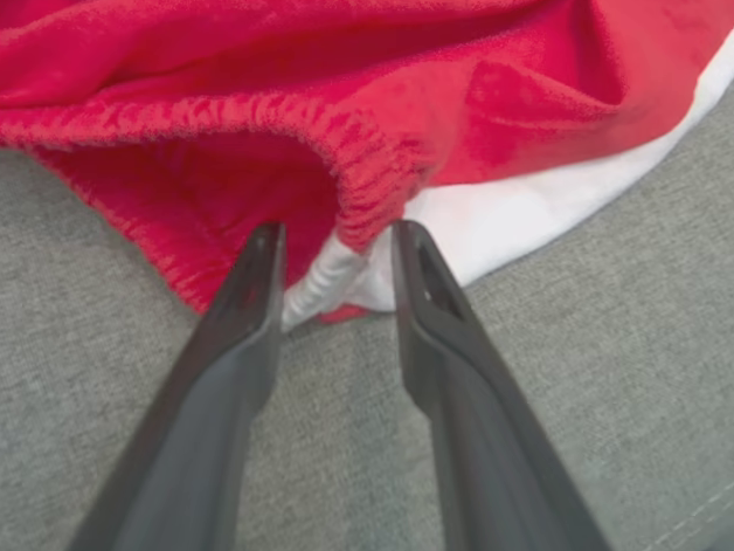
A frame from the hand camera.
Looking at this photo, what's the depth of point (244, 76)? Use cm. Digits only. 12.2
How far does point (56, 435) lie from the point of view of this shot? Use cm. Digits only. 10.4
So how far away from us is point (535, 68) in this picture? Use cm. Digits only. 14.4
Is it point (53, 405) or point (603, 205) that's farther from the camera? point (603, 205)
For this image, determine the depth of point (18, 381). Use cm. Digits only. 10.4
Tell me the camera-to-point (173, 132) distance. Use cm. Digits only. 9.0
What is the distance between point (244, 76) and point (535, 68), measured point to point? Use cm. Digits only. 7.4
